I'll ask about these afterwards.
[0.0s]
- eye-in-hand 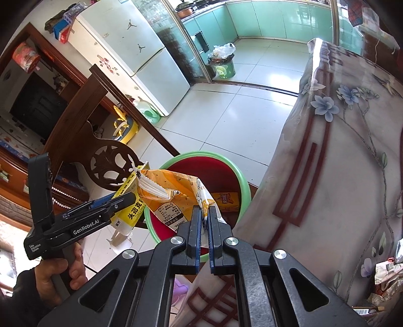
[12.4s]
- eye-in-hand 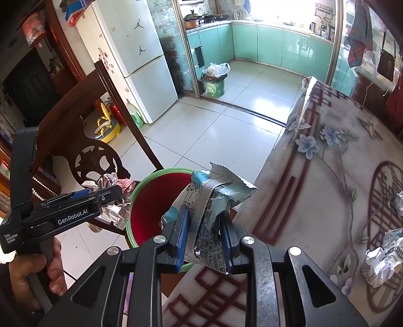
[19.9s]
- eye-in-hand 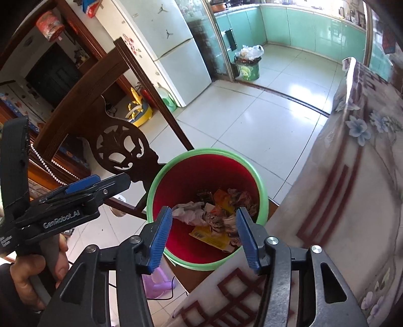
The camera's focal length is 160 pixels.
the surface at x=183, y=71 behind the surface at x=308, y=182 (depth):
108.6 cm
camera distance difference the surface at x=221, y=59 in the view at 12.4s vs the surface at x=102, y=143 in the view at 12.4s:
154.6 cm
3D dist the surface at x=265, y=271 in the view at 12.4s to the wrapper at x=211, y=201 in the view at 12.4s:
5.8 cm
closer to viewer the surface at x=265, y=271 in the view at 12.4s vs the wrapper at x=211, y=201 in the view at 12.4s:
the surface at x=265, y=271 in the view at 12.4s
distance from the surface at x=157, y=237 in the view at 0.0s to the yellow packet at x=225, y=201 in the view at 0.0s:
23.6 cm
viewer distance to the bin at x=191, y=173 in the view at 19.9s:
38.7 cm
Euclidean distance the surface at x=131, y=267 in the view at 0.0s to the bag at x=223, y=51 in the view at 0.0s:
169.6 cm
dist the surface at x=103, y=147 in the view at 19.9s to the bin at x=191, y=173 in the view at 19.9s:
27.7 cm
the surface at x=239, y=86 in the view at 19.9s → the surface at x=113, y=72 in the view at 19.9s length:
143.6 cm
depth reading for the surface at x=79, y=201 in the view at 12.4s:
10.9 cm
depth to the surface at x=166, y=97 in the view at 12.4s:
153.1 cm
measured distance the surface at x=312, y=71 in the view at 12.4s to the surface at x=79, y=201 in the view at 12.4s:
276.1 cm
